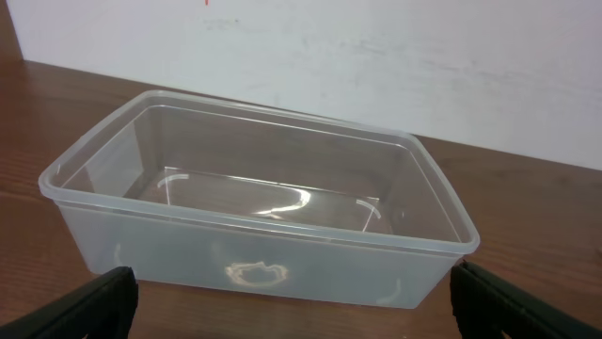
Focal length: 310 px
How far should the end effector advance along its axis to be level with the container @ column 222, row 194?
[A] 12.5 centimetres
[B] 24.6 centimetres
B
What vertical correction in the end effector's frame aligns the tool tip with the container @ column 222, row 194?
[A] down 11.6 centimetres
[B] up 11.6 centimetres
A
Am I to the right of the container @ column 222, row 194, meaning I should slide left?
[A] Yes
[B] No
A
